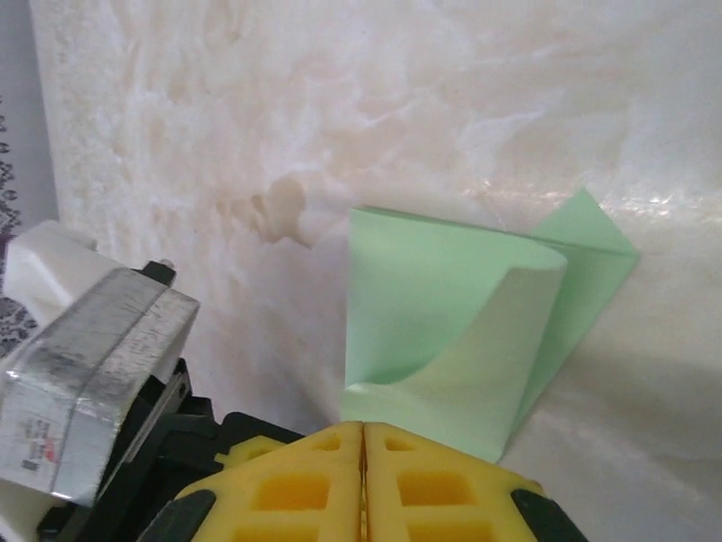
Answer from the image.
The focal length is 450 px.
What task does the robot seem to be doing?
Folding green paper
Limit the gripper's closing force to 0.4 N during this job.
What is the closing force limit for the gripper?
0.4 N
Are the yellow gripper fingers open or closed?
Closed
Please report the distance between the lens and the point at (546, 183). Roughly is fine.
10 cm
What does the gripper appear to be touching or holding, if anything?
Possibly the paper's edge; it's hard to tell
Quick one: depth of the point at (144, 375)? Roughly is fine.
9 cm
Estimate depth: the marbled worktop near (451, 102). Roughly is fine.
11 cm
